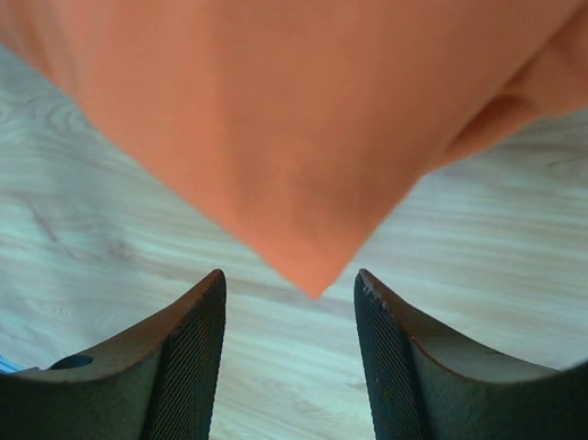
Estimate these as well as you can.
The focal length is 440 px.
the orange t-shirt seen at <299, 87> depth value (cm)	15
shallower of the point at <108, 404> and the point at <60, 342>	point at <108, 404>
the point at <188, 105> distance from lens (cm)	17
